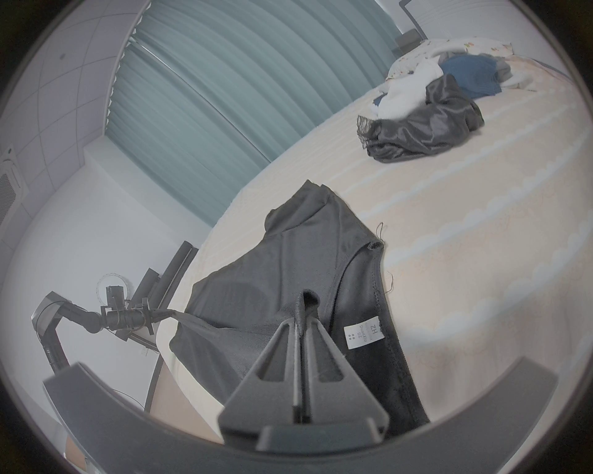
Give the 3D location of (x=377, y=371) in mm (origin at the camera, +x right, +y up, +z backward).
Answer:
(59, -98, -87)

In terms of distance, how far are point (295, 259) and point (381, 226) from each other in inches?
5.03

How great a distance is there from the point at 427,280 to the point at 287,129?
160.4 centimetres

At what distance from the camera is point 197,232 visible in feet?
7.488

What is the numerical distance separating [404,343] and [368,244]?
99mm

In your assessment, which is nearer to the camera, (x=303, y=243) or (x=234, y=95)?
(x=303, y=243)

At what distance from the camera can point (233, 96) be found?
1.121m

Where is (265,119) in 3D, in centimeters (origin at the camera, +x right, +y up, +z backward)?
(-28.3, 108.5, -126.8)

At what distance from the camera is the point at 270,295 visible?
0.743 ft

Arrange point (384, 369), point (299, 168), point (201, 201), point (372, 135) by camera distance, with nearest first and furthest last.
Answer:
point (384, 369), point (372, 135), point (299, 168), point (201, 201)

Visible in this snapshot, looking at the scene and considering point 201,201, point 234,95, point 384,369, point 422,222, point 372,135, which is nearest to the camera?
point 384,369

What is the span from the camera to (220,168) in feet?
5.603

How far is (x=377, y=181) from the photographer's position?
0.225m

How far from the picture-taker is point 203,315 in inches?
13.37

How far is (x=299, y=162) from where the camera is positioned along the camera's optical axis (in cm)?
64.0

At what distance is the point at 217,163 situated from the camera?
1.660 meters

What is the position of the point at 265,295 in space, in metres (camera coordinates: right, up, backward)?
(-0.046, -0.089, -0.233)

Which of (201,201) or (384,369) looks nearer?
(384,369)

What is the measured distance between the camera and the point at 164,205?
196.1 centimetres

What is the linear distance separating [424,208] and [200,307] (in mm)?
522

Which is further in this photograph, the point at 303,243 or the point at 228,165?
the point at 228,165

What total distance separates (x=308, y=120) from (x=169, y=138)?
5.411 feet

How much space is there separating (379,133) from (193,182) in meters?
2.315
